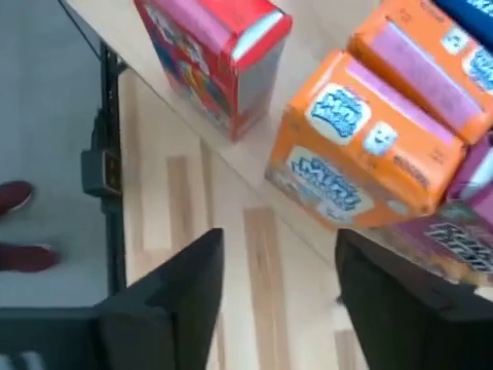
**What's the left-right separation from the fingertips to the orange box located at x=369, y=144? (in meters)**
Around 0.036 m to the right.

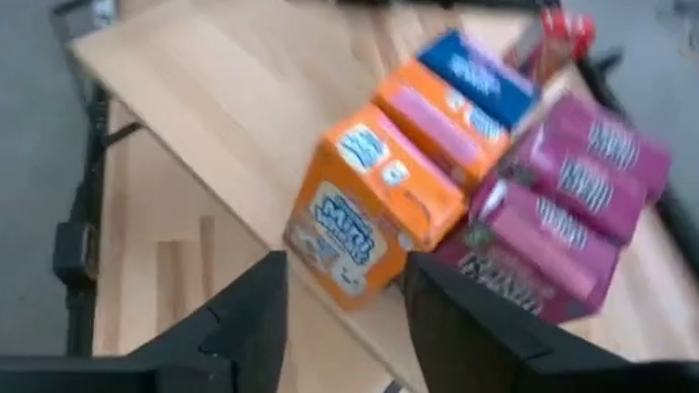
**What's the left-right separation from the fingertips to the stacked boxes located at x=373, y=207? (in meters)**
Around 0.021 m to the right.

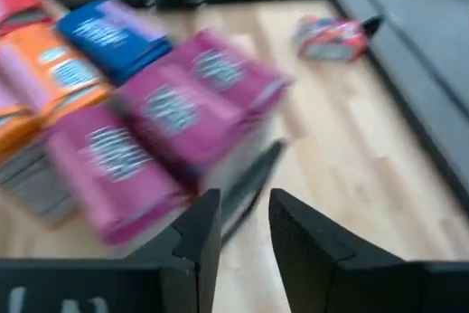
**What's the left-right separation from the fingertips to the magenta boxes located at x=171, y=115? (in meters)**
Around 0.037 m to the left.

